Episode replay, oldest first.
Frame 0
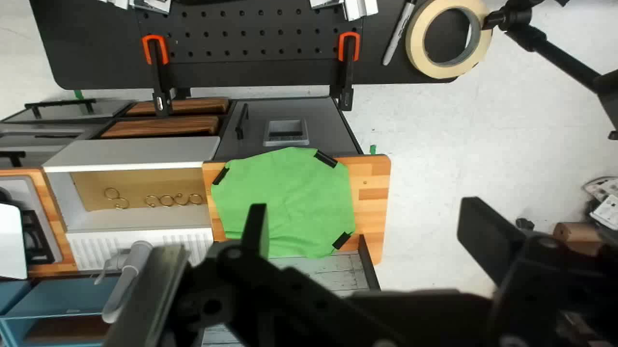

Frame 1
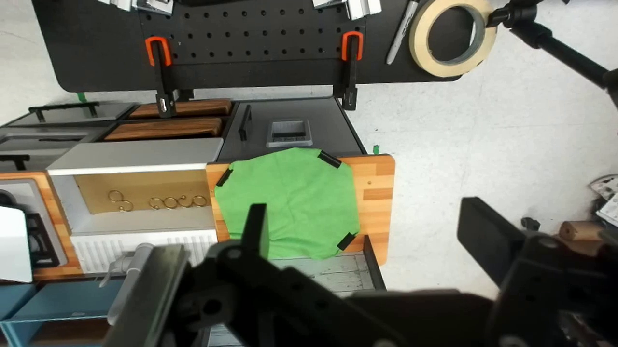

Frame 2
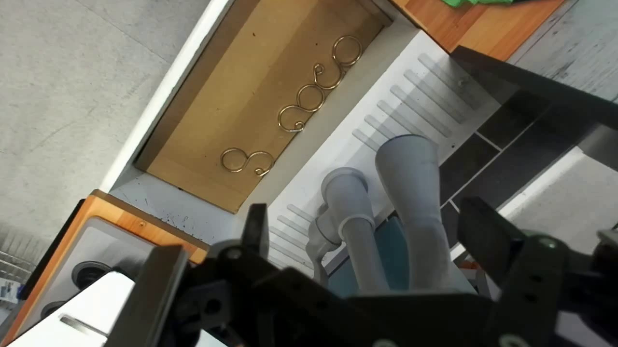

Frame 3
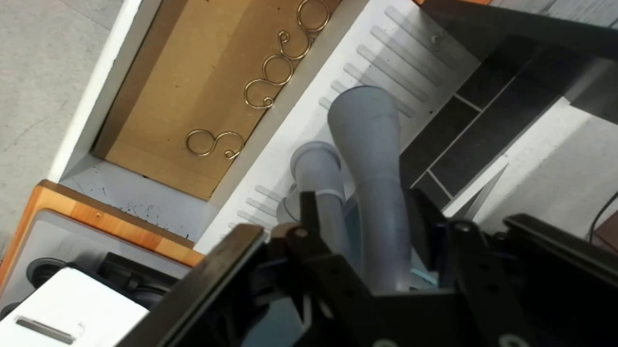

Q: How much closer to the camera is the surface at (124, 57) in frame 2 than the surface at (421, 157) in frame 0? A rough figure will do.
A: 517 mm
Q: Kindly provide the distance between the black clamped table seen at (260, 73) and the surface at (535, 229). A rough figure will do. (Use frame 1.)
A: Approximately 1422 mm
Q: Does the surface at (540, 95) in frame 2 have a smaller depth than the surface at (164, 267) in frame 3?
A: Yes
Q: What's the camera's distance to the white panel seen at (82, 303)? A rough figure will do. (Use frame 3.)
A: Approximately 355 mm
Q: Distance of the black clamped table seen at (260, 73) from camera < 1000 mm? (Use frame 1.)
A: Yes
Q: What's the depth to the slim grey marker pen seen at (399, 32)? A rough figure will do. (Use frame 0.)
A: Approximately 482 mm
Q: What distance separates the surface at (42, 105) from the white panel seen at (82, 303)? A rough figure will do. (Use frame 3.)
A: Approximately 696 mm
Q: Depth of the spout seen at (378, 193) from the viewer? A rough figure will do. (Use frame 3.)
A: Approximately 154 mm
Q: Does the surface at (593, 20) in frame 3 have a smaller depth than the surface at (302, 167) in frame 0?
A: Yes
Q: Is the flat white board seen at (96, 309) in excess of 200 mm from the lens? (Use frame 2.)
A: Yes
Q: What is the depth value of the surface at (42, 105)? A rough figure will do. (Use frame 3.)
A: Approximately 840 mm
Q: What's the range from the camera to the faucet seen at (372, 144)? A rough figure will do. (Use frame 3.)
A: Approximately 167 mm
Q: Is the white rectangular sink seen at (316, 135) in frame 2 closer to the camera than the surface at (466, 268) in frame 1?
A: Yes
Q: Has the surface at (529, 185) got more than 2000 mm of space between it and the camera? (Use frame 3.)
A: No
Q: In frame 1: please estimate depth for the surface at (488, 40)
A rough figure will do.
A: Approximately 488 mm
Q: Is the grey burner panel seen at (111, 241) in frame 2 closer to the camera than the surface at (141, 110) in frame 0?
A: Yes
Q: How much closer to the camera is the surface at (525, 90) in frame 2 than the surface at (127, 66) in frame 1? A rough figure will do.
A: 264 mm
